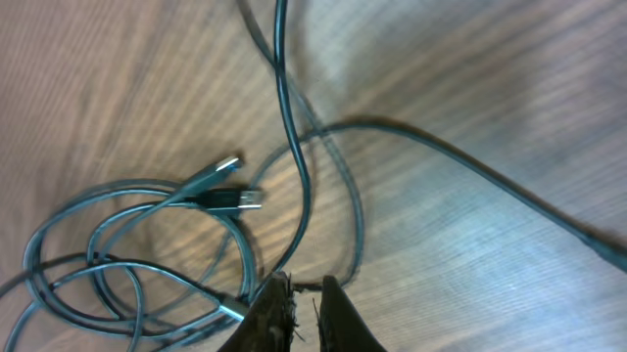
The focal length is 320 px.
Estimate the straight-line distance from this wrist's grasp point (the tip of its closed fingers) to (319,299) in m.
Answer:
0.151

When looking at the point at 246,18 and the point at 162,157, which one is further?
the point at 162,157

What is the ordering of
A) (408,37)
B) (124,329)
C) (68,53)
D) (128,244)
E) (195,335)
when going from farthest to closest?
(124,329)
(195,335)
(128,244)
(68,53)
(408,37)

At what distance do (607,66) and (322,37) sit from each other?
120mm

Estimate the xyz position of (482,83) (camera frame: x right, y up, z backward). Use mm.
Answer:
(78, 41, -144)

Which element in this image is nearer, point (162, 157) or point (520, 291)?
point (520, 291)

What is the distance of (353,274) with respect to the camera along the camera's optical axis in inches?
8.44

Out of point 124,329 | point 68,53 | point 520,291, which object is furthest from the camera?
point 124,329

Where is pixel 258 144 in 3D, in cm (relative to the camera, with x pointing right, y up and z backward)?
(-3.2, 1.8, -19.3)

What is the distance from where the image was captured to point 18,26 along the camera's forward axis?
0.684 ft

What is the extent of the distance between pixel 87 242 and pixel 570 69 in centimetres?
36.9

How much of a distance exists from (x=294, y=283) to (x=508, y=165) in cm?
15.9

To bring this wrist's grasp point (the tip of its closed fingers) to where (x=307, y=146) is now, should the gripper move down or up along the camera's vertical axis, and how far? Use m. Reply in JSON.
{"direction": "up", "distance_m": 0.051}

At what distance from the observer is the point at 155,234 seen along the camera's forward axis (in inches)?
10.12

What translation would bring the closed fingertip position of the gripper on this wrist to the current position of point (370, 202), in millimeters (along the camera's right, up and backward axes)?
(35, 18, -92)

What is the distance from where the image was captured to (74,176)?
25.6 centimetres

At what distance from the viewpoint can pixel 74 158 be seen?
0.812ft

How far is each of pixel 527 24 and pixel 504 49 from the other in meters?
0.012

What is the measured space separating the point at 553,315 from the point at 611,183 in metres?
0.087

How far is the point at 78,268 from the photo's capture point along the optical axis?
314mm

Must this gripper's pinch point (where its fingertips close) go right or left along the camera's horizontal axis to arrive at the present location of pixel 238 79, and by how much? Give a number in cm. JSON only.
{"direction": "left", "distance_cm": 4.0}

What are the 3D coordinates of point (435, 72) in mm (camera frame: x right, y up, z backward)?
(58, 47, -147)

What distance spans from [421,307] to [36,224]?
353mm

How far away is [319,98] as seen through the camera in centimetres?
16.9

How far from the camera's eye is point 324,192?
0.193m

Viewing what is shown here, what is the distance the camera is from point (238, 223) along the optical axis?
0.740ft

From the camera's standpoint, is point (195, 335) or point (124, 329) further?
point (124, 329)
